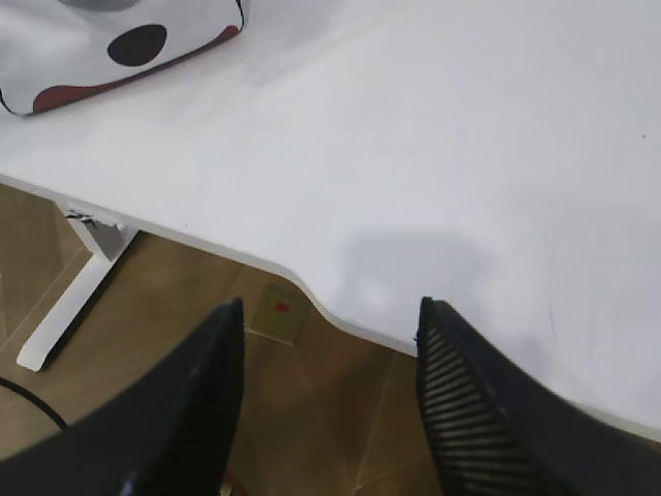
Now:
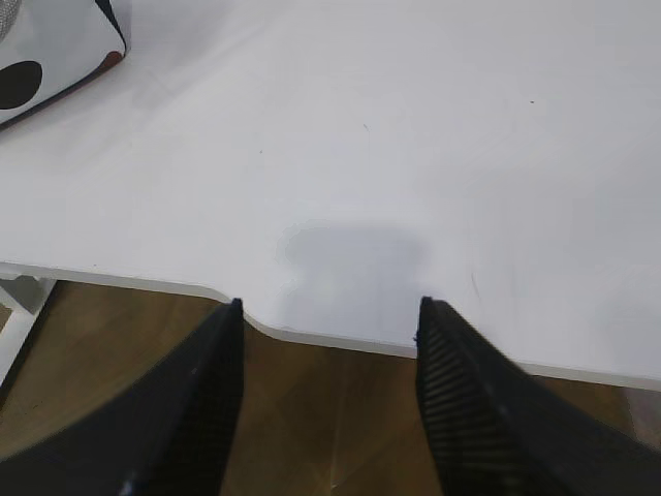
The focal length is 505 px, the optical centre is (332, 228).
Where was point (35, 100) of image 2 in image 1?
[156, 61]
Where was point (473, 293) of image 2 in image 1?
[548, 324]
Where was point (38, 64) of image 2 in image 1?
[164, 29]
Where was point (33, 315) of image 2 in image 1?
[110, 262]
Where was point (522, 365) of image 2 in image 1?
[588, 408]
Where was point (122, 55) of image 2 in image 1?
[238, 30]
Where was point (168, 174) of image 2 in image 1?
[263, 150]
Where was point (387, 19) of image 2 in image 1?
[504, 29]
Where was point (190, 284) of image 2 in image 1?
[266, 258]
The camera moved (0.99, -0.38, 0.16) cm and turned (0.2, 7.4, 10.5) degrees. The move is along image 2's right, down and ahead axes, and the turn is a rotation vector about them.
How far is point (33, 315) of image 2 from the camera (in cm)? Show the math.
Same point in image 1: (110, 262)
Lens distortion: small
Without the rotation = (110, 262) rotated by (-0.2, -7.4, -10.5) degrees = (38, 315)
Disparity in x = 38 - 33 = 5 px, too small to triangulate
Depth ≈ 126.7 cm
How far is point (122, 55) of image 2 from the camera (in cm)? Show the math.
Same point in image 1: (238, 30)
Lens distortion: small
Without the rotation = (238, 30) rotated by (-0.2, -7.4, -10.5) degrees = (133, 52)
Disparity in x = 133 - 122 = 11 px
Pixels from centre = 133 - 332 = -199 px
Depth = (focal length × move right - pixels from centre × move ahead) / disparity = (505 × 0.99 - (-199) × 0.16) / 11 = (499.95 - (-31.84)) / 11 = 531.79 / 11 = 48.3 cm
